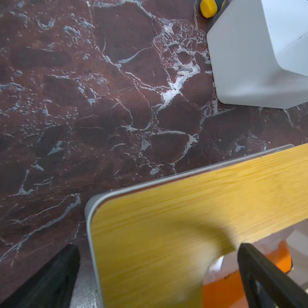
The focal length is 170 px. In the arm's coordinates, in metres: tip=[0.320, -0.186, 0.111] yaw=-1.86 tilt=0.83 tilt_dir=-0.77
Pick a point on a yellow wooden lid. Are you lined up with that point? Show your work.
Yellow wooden lid: at (205, 208)
Going straight down, the gripper lands at: (158, 250)
Gap right in the picture ≈ 0.023 m
Gap up in the picture ≈ 0.021 m
Picture right, in the arm's axes = (cos(yaw), sin(yaw)) = (cos(-1.86), sin(-1.86)) = (-0.285, -0.958)
Picture up, in the arm's axes = (-sin(yaw), cos(yaw)) = (0.958, -0.285)
Move = gap right × picture right + gap up × picture up = 0.023 × (-0.285, -0.958) + 0.021 × (0.958, -0.285) = (0.014, -0.028) m
New position = tip + move = (0.320, -0.186) + (0.014, -0.028) = (0.334, -0.214) m
Length of the move = √(0.014² + (-0.028)²) = 0.031 m
Lined up (within 0.02 m)? 0.031 ≥ 0.02, so no
